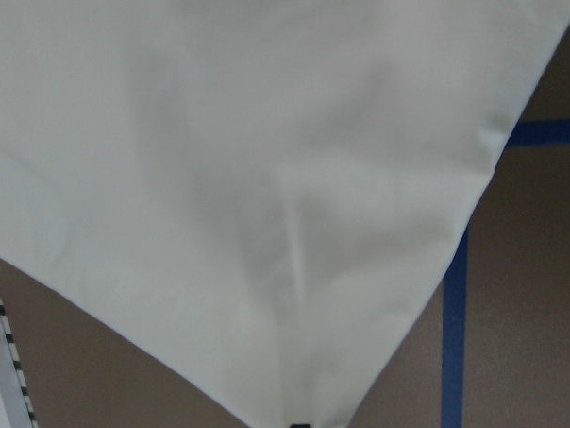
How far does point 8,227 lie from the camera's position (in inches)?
9.71

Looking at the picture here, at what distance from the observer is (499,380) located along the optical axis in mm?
205

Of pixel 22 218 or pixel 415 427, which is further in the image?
pixel 22 218

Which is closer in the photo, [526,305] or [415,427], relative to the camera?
[526,305]

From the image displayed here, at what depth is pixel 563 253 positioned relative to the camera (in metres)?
0.18

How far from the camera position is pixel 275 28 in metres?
0.18

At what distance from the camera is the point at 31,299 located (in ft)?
0.86

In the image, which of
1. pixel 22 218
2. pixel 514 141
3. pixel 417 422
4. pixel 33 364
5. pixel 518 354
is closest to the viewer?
pixel 514 141

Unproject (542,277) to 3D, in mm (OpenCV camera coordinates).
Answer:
(110, 27, 188)

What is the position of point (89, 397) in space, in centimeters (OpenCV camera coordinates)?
(-12.4, 11.6, 27.3)

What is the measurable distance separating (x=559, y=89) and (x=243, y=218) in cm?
14.1

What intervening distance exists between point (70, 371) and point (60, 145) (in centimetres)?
14.3

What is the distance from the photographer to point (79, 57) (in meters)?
0.21

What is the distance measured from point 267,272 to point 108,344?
0.381ft

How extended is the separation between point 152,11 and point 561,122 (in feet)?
0.58

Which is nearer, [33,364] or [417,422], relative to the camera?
[417,422]

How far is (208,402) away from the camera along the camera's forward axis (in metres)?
0.25

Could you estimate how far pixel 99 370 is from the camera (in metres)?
0.27

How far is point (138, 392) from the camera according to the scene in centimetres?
26.2

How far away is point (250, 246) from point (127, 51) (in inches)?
4.26

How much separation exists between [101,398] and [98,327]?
52mm

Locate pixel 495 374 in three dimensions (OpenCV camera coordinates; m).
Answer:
(0.099, 0.075, 0.205)

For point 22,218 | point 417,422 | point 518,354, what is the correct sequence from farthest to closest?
point 22,218 > point 417,422 > point 518,354
